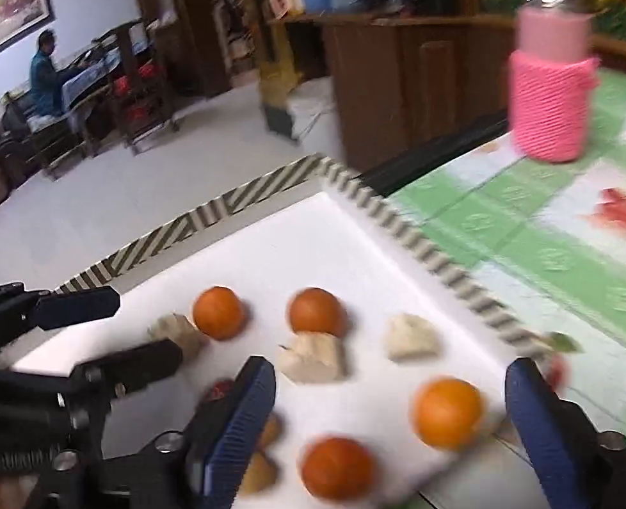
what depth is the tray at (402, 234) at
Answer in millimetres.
225 mm
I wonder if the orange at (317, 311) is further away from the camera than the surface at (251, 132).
nope
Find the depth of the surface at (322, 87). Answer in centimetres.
179.0 cm
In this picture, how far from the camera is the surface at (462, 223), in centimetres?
27.7 cm
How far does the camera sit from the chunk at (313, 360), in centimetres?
18.6 cm
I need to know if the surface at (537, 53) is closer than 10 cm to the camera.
nope
